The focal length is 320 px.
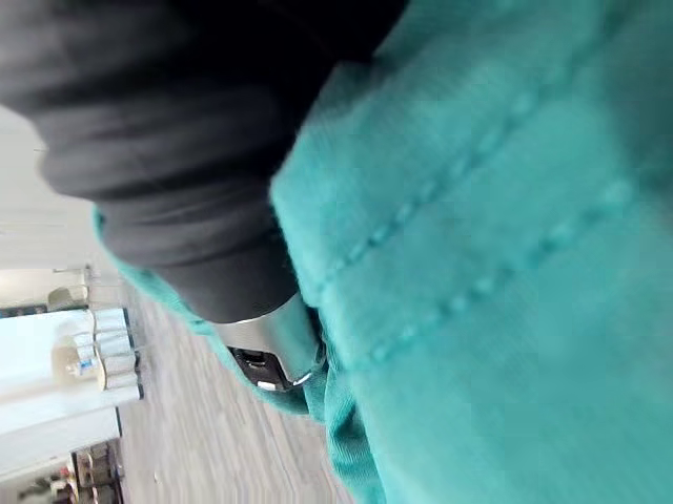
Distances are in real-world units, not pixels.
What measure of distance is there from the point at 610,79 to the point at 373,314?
3.9cm

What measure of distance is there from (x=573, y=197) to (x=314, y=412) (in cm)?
8.9

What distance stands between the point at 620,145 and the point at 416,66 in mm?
25

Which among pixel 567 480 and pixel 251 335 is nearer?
pixel 567 480

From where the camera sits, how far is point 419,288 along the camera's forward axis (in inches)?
1.63

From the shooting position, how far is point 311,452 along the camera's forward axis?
112.6 centimetres

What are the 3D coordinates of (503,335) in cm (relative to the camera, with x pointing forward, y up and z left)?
(3.9, -0.9, -2.1)

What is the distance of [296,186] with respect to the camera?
45 mm

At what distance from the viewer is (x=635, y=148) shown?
0.035 m

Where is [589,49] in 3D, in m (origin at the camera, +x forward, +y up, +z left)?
(0.035, 0.024, -0.029)

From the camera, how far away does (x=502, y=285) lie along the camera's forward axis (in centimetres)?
3.9

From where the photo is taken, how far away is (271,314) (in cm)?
5.9

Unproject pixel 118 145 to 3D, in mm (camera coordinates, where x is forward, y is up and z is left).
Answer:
(39, 14, 26)

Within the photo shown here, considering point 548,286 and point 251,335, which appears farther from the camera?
point 251,335

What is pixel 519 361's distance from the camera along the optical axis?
3.9 cm

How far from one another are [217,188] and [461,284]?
0.035m

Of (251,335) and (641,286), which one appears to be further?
(251,335)

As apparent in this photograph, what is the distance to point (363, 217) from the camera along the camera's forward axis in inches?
1.66

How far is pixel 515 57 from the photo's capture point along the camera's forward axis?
0.035 meters

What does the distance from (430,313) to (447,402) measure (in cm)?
1.2
